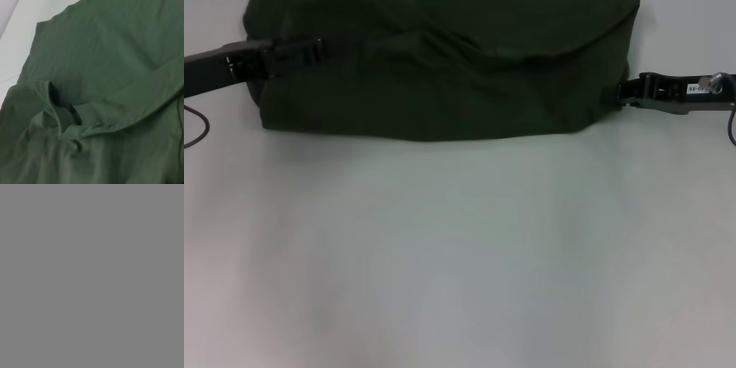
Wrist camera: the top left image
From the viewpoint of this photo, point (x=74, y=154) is 318 millimetres away.
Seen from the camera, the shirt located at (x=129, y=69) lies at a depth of 321 millimetres.
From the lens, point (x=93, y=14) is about 465 millimetres away.
